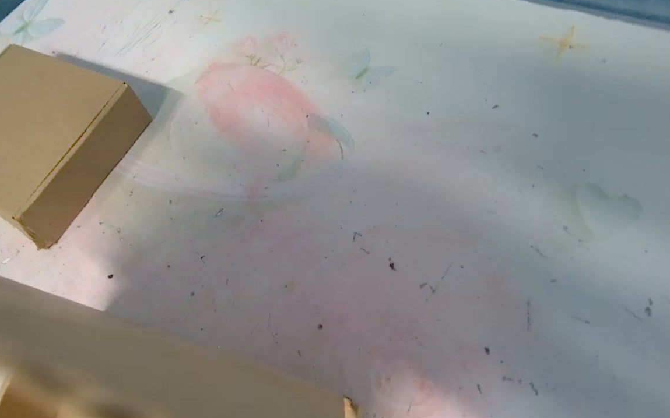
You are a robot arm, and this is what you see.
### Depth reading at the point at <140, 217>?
The camera sees the point at <140, 217> at a depth of 12.2 inches.

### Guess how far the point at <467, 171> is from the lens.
The range from the camera to the point at <467, 171> is 11.5 inches.

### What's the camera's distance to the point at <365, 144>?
The picture puts the point at <365, 144> at a depth of 12.4 inches.

